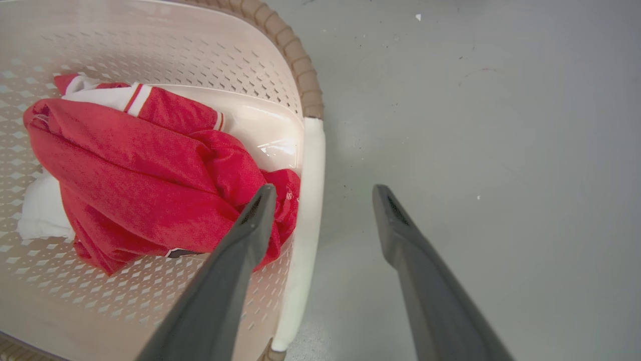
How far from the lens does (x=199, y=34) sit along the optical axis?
0.200 m

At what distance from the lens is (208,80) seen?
0.264 meters

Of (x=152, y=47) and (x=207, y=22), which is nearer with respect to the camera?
(x=207, y=22)

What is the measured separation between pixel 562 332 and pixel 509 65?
0.993ft

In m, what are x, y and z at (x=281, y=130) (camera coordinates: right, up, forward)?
(-0.042, 0.056, 0.287)

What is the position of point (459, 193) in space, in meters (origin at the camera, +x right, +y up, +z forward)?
(0.157, -0.017, 0.272)

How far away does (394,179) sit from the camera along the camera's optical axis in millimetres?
280

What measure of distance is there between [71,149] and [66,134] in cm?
1.5

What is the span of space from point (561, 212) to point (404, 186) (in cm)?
17.0

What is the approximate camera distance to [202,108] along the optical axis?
263 millimetres

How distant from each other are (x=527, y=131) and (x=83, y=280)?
0.480m

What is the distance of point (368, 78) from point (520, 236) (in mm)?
242

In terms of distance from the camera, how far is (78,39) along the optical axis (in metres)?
0.230

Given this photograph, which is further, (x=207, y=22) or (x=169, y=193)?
(x=169, y=193)

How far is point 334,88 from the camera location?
0.917 ft

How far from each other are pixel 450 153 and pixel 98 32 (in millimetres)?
374

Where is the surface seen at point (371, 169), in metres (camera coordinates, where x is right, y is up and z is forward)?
(0.061, 0.010, 0.282)

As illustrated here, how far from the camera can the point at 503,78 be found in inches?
10.26

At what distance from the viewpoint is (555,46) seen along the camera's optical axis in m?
0.252

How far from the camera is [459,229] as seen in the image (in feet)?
0.895
